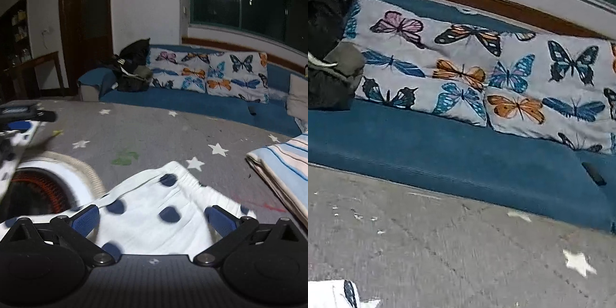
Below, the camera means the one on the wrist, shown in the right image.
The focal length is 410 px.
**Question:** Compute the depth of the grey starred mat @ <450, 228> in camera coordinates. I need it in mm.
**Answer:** 245

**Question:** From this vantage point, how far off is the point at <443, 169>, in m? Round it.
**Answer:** 1.08

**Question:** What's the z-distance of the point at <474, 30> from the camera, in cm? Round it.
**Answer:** 158

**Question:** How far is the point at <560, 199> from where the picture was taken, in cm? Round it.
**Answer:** 113

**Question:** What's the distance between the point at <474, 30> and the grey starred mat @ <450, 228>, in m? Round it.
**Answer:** 1.44

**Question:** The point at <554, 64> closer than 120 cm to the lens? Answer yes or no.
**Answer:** no

